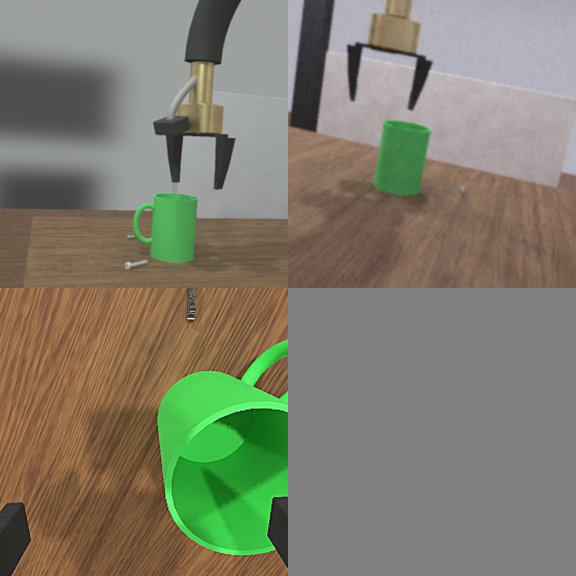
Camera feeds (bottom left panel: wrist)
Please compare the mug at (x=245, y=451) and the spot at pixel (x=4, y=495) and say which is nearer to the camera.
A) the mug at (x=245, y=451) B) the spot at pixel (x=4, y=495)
A)
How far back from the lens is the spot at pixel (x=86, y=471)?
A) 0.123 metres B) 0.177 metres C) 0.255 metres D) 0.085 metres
C)
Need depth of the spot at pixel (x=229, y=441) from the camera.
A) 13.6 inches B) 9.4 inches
B)
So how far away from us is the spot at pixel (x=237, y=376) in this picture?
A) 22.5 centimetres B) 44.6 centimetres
A)
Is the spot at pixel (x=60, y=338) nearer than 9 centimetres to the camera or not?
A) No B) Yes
A)
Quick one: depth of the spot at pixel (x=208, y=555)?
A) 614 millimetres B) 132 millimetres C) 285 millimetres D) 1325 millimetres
C)
